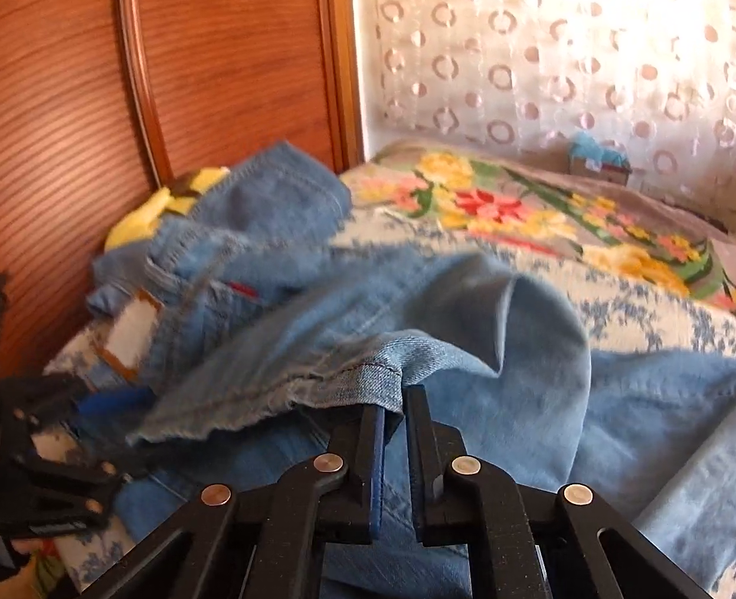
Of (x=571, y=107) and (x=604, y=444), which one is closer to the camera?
(x=604, y=444)

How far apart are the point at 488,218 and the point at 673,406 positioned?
83.0cm

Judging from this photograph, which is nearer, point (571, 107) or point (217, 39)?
point (217, 39)

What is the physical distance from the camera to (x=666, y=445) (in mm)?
170

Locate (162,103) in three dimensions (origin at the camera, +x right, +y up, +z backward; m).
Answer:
(-0.495, 0.459, -0.668)

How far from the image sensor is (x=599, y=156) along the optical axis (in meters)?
1.431

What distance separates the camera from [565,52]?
4.231 ft

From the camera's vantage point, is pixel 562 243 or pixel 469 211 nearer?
pixel 562 243

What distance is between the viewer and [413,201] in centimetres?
101.1

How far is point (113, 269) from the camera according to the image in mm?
314

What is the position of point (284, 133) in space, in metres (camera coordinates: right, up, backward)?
(-0.271, 0.522, -1.042)

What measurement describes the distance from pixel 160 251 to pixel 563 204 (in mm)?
1093

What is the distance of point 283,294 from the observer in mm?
234

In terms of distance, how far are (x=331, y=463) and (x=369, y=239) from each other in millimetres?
336

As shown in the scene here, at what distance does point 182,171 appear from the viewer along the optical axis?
792 millimetres

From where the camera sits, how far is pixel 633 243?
822mm

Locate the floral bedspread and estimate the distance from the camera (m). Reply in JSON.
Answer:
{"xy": [627, 313], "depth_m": 0.270}

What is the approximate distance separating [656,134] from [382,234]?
1.818 metres
